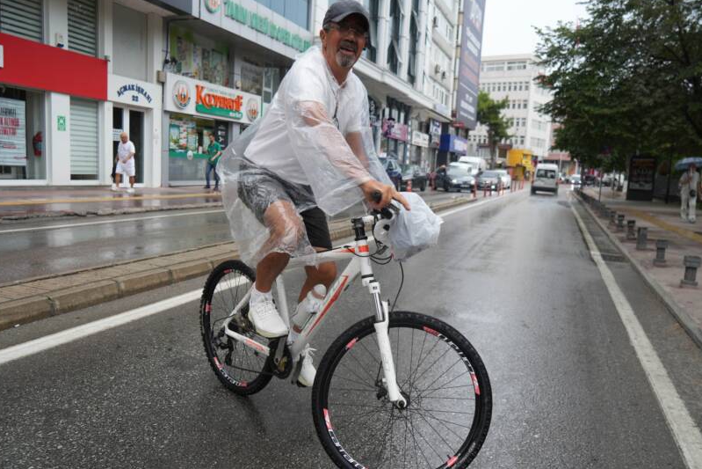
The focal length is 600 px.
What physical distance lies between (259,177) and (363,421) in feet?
4.21

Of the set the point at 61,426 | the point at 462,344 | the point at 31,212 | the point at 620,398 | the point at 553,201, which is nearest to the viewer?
the point at 462,344

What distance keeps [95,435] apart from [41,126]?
1770 centimetres

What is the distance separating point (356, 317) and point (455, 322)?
2.97 ft

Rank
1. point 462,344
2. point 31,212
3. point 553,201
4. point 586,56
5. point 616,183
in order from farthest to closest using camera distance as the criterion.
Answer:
point 616,183, point 553,201, point 586,56, point 31,212, point 462,344

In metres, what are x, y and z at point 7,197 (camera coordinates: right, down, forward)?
(-8.09, -0.86, 14.34)

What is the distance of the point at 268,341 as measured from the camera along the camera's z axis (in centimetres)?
300

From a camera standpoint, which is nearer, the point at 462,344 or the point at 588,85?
the point at 462,344

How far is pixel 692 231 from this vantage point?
54.1 feet

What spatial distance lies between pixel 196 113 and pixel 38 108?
6638mm

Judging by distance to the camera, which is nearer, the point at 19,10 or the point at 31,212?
the point at 31,212

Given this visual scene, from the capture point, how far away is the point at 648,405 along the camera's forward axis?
359cm

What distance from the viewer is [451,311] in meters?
5.78

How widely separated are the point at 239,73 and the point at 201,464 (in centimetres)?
2598

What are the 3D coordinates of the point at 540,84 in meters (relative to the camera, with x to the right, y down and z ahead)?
(7.25, -5.70, 22.71)

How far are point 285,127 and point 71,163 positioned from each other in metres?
18.5

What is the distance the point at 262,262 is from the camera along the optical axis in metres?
2.96

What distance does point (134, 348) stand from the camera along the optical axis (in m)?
4.06

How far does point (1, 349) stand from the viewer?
389cm

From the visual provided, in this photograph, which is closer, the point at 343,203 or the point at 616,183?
the point at 343,203

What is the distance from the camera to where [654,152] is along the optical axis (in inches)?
1516

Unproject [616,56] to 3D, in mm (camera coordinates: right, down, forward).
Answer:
(9120, -6093, 20376)

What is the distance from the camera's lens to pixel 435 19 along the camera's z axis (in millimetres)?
56876
